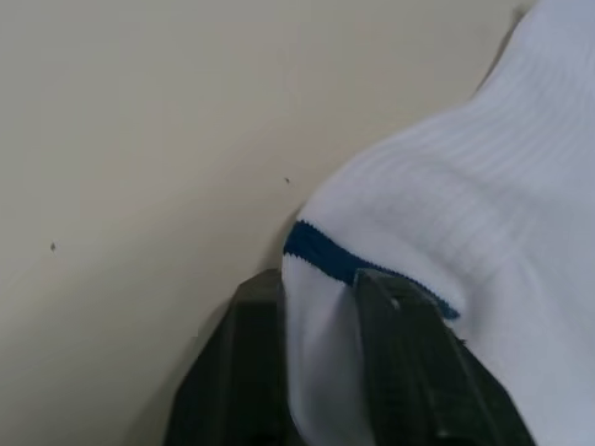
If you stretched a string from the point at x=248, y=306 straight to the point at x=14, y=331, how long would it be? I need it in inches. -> approximately 1.8 inches
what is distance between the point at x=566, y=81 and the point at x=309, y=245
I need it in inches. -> approximately 4.5 inches
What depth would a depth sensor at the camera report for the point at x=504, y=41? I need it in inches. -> approximately 7.4 inches
